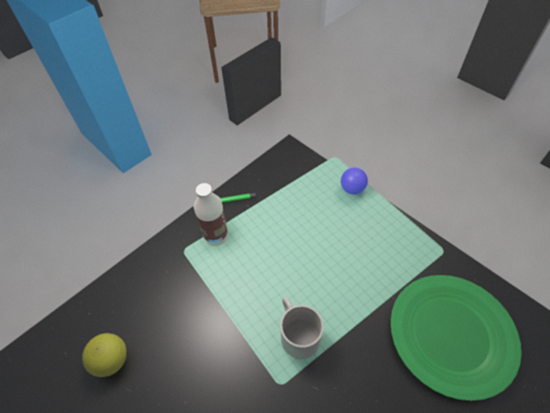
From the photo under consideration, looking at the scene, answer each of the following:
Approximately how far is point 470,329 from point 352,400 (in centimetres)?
27.9

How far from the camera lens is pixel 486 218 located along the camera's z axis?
6.341 ft

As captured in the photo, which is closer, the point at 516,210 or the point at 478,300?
the point at 478,300

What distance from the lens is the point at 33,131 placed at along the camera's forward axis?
2.348 meters

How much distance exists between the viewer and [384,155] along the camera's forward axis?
85.84 inches

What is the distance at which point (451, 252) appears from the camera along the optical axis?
92.0cm

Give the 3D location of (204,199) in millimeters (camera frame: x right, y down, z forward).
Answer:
(-140, -15, 819)

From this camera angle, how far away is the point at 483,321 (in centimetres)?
82.2

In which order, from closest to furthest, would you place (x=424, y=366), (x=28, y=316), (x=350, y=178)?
(x=424, y=366) → (x=350, y=178) → (x=28, y=316)

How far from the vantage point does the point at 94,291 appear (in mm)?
884

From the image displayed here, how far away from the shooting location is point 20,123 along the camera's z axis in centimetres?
238.8

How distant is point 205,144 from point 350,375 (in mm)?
1703

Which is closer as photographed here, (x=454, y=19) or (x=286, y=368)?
(x=286, y=368)

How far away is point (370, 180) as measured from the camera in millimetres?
2084

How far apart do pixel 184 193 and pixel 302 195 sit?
116.8cm

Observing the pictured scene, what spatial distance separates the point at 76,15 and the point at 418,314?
1546 mm

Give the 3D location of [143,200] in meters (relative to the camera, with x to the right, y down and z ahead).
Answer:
(-0.655, -0.032, 2.043)
